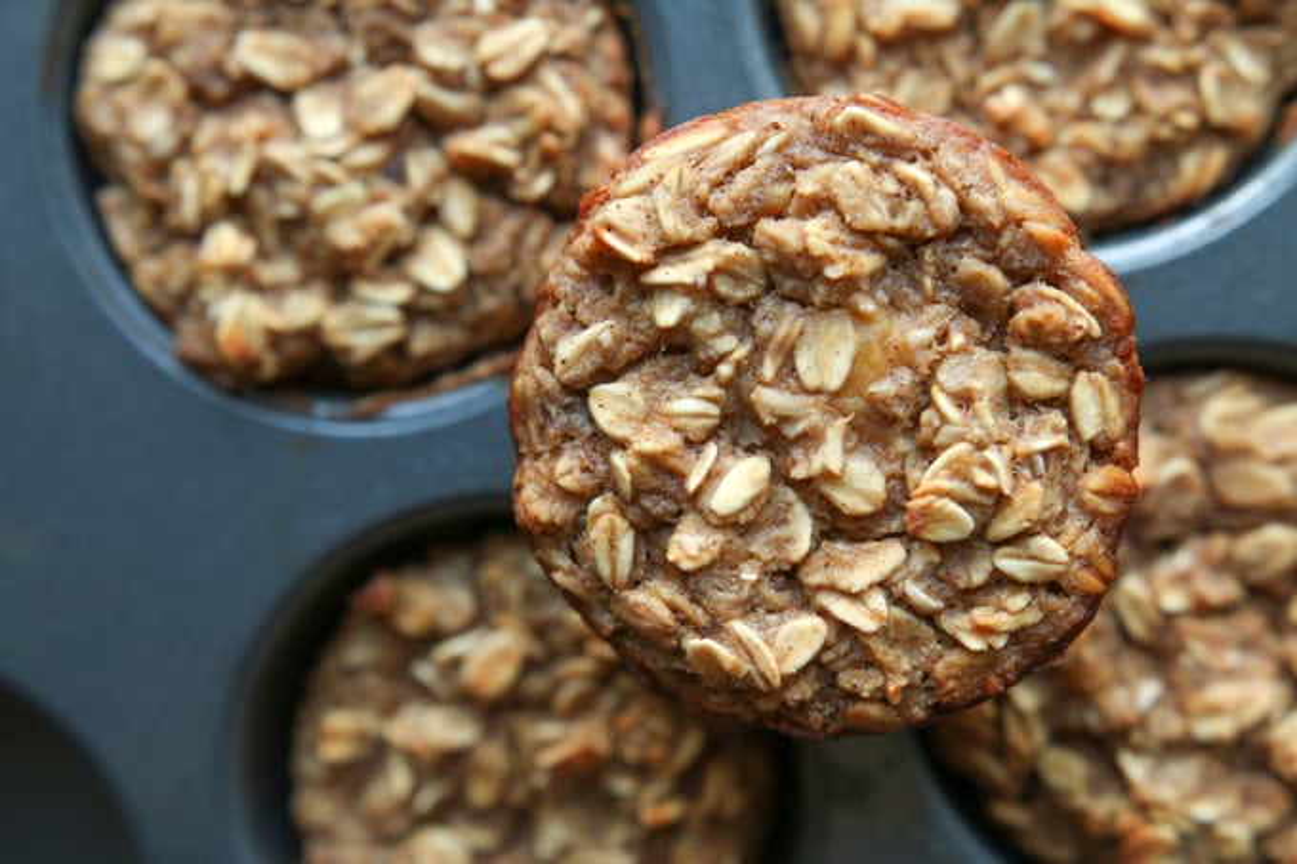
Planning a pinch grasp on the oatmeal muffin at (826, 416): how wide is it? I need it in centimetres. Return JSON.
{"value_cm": 7.0}
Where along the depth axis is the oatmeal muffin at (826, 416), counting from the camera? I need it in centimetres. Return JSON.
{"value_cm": 25.2}
